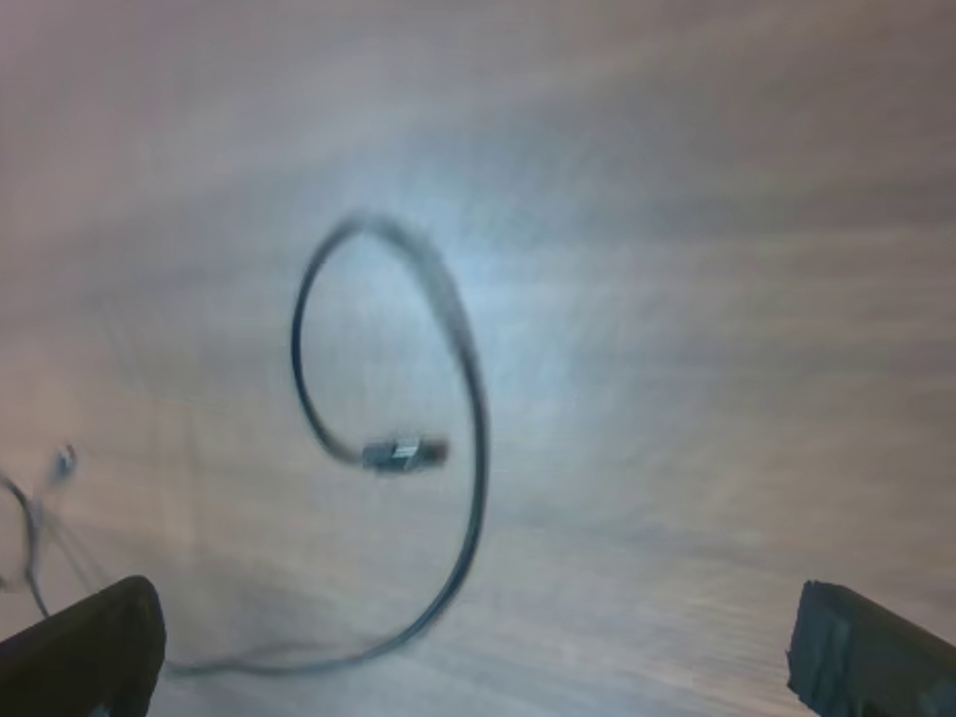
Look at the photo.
Q: how far are the fingertips from the small plug at 404,454?
Options: 7 inches | 2 inches | 4 inches
7 inches
